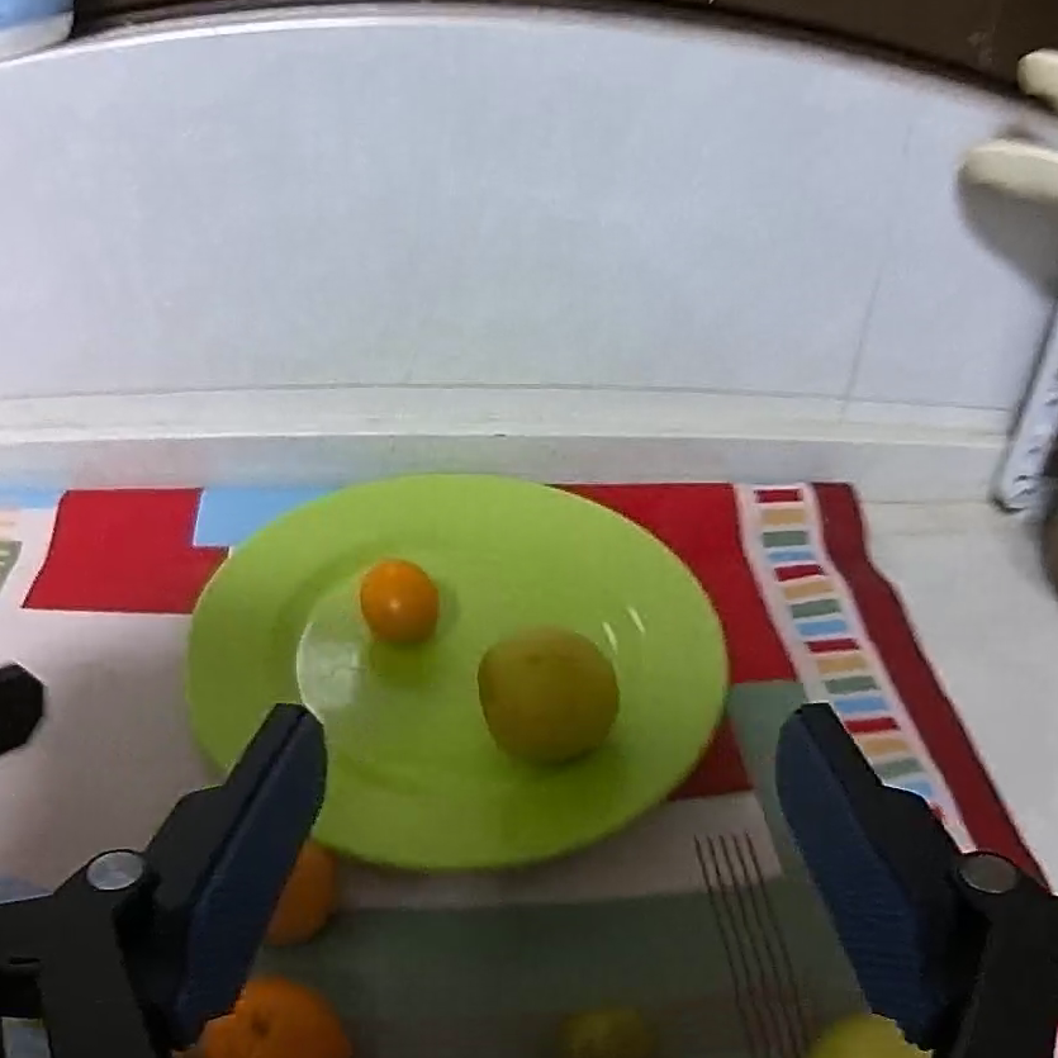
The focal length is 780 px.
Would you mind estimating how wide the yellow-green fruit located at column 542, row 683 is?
~0.047 metres
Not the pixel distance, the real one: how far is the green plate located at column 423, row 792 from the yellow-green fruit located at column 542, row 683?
~0.059 metres
